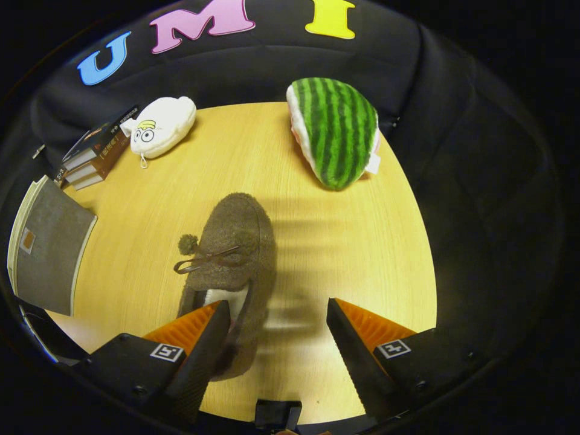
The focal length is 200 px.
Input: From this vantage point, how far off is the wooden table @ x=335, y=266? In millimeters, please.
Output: 227 millimeters.
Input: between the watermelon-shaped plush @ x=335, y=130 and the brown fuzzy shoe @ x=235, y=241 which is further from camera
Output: The watermelon-shaped plush.
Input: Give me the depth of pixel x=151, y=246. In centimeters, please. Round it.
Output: 25 centimeters.
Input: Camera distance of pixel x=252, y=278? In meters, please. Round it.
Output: 0.17 meters.
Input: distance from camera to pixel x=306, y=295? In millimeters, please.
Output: 208 millimeters.
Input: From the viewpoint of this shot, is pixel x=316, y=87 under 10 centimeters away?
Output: No.
